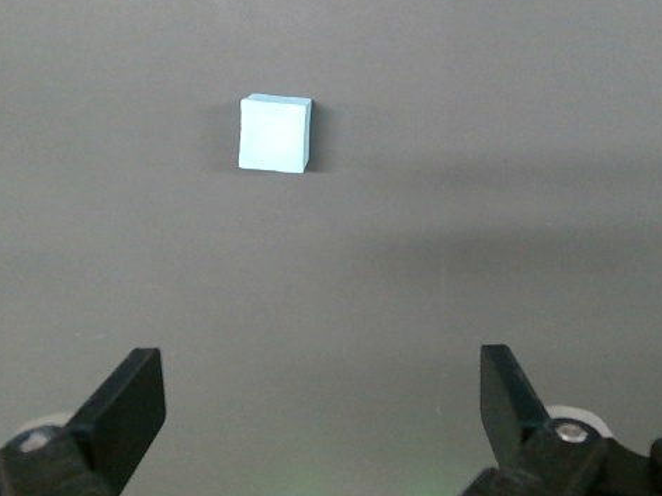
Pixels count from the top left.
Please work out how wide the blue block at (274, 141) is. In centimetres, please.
6.0 cm
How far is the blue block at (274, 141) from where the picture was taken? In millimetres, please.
486 mm
